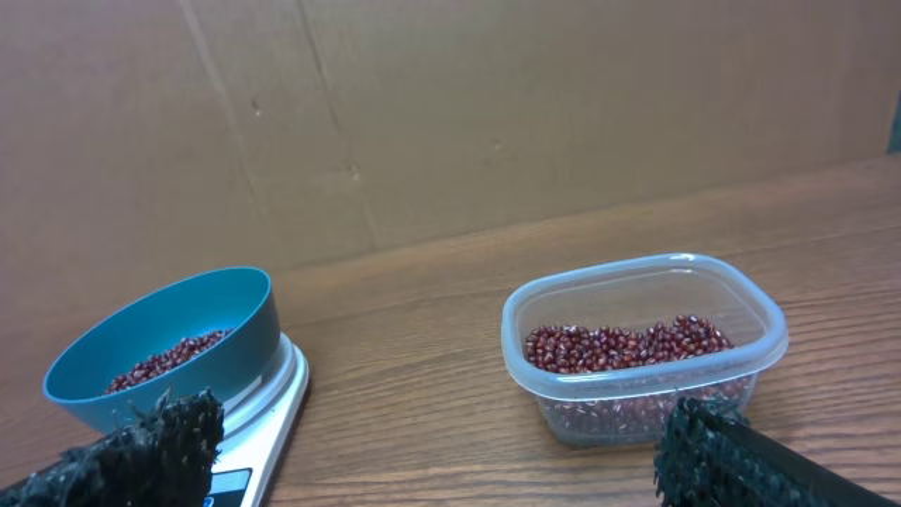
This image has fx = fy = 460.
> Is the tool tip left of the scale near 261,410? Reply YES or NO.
NO.
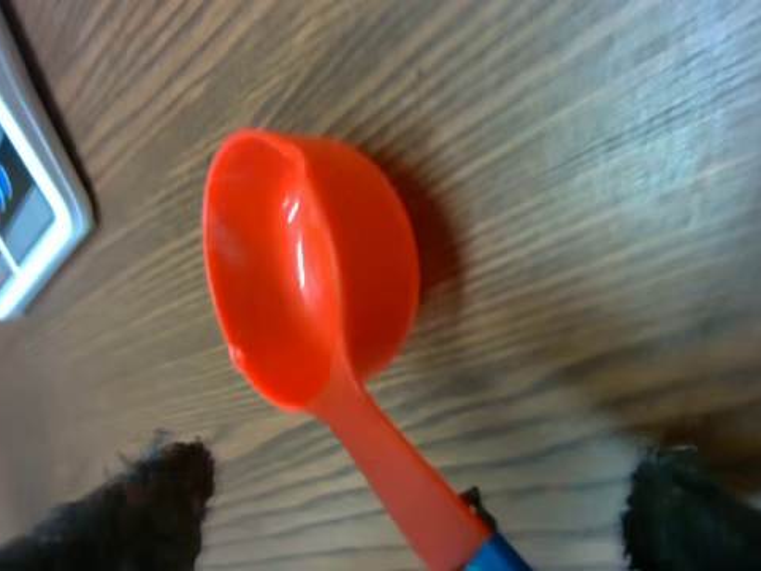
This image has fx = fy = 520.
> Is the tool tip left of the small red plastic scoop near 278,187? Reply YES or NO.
NO.
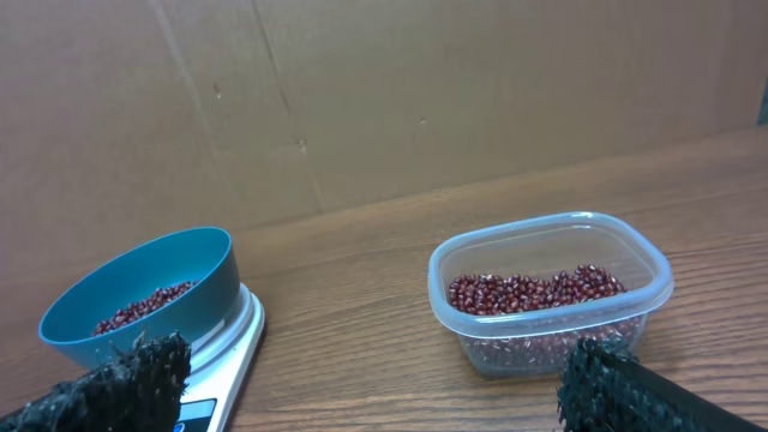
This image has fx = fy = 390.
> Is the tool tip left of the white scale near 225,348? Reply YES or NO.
NO.
